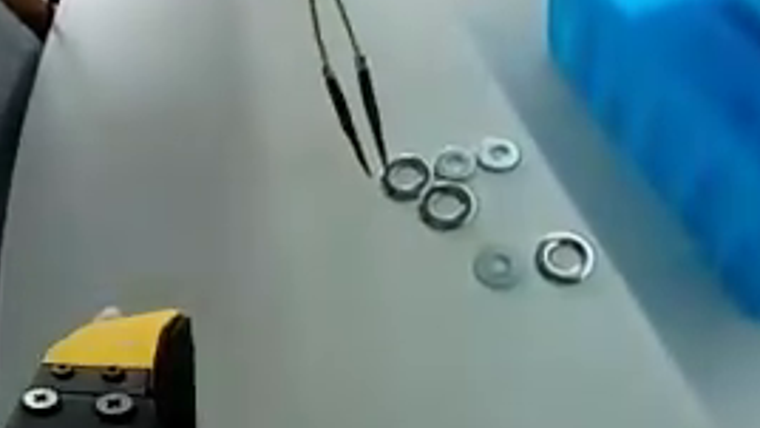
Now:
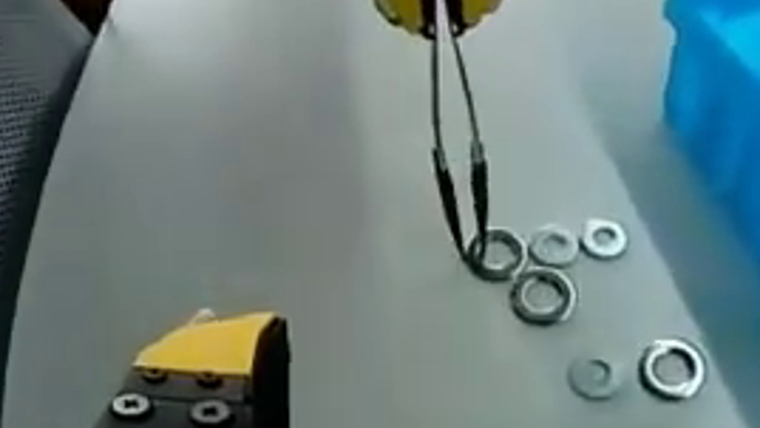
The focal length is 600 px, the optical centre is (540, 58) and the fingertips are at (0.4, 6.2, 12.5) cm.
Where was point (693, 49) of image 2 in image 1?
out of view
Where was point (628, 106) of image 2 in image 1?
[514, 42]
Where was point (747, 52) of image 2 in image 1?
out of view
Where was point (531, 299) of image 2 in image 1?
[437, 208]
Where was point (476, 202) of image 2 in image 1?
[367, 111]
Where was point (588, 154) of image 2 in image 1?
[480, 85]
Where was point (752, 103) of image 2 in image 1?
[623, 29]
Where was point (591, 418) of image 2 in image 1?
[494, 303]
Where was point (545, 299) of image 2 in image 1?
[449, 207]
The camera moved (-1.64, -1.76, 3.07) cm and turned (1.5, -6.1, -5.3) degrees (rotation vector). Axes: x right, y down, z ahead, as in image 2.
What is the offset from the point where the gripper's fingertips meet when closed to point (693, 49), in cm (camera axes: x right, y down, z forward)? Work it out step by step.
In image 1: out of view, so can't triangulate
Estimated depth ≈ 19.5 cm
Right of the camera = (x − centre x) × depth / focal length = (693 − 540) × 19.5 / 600 = 5.0 cm
Down from the camera = (y − centre y) × depth / focal length = (49 − 58) × 19.5 / 600 = -0.3 cm
From the fingertips = (right, down, depth) − fingertips = (5.0, -0.3, 19.5) − (0.4, 6.2, 12.5) = (4.6, -6.5, 7.0) cm
Between the fingers? no
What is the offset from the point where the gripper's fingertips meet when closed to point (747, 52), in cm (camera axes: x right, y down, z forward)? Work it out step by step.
In image 1: out of view, so can't triangulate
Estimated depth ≈ 23.0 cm
Right of the camera ≈ 8.2 cm
Down from the camera ≈ -0.2 cm
From the fingertips = (right, down, depth) − fingertips = (8.2, -0.2, 23.0) − (0.4, 6.2, 12.5) = (7.8, -6.4, 10.5) cm
Between the fingers? no
